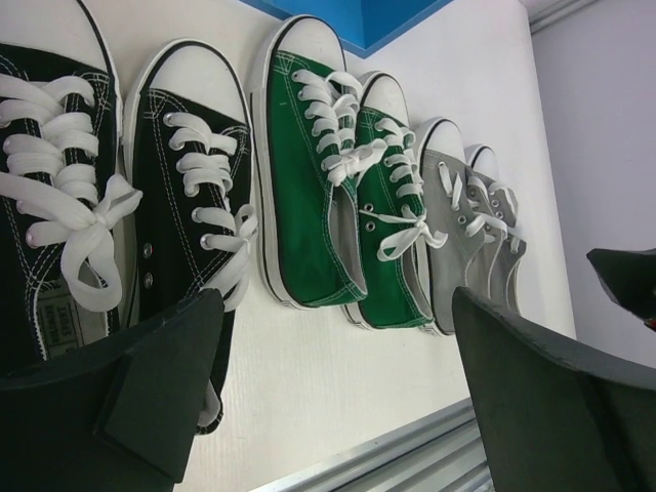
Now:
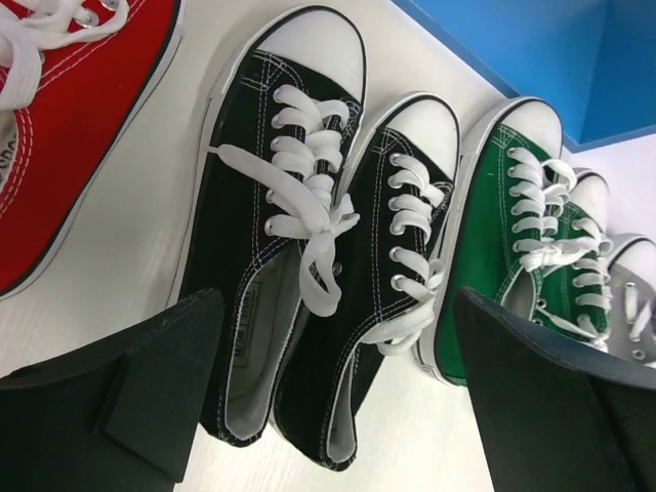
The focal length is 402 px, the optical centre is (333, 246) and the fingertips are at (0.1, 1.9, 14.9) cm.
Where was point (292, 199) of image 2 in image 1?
[40, 203]
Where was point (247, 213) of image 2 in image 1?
[6, 232]
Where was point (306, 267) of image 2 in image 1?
[72, 269]
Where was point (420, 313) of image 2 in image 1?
[236, 262]
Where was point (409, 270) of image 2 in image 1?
[214, 226]
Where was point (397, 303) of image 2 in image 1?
[212, 262]
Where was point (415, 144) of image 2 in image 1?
[186, 97]
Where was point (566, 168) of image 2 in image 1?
[347, 78]
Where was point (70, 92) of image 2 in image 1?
out of view
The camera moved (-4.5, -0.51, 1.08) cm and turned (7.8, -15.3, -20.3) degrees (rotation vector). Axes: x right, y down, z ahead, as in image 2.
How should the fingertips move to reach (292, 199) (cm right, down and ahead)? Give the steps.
In image 1: (40, 203)
Lens distortion: small
Corrected for the turn = (40, 203) rotated by (-7.8, 15.3, 20.3) degrees = (200, 192)
Parallax in x = 200 - 292 = -92 px
Pixels from centre = 200 - 333 = -133 px
Depth = (focal length * move right - pixels from centre * move ahead) / parallax = (402 * (-4.5) - (-133) * 1.08) / (-92) = (-1809 - (-143.64)) / (-92) = -1665.36 / (-92) = 18.1 cm
Right of the camera = (x - centre x) * depth / focal length = (292 - 333) * 18.1 / 402 = -1.8 cm
Down from the camera = (y - centre y) * depth / focal length = (199 - 246) * 18.1 / 402 = -2.1 cm
Offset = (right, down, depth) - fingertips = (-1.8, -2.1, 18.1) - (0.1, 1.9, 14.9) = (-1.9, -4.0, 3.2) cm
Would closing now pinch that exact spot? no
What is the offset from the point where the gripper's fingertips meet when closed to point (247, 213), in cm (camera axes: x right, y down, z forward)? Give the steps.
In image 1: (6, 232)
Lens distortion: small
Corrected for the turn = (6, 232) rotated by (-7.8, 15.3, 20.3) degrees = (168, 206)
Parallax in x = 168 - 247 = -79 px
Pixels from centre = 168 - 333 = -165 px
Depth = (focal length * move right - pixels from centre * move ahead) / parallax = (402 * (-4.5) - (-165) * 1.08) / (-79) = (-1809 - (-178.2)) / (-79) = -1630.8 / (-79) = 20.6 cm
Right of the camera = (x - centre x) * depth / focal length = (247 - 333) * 20.6 / 402 = -4.4 cm
Down from the camera = (y - centre y) * depth / focal length = (213 - 246) * 20.6 / 402 = -1.7 cm
Offset = (right, down, depth) - fingertips = (-4.4, -1.7, 20.6) - (0.1, 1.9, 14.9) = (-4.5, -3.6, 5.7) cm
Would closing now pinch that exact spot? no
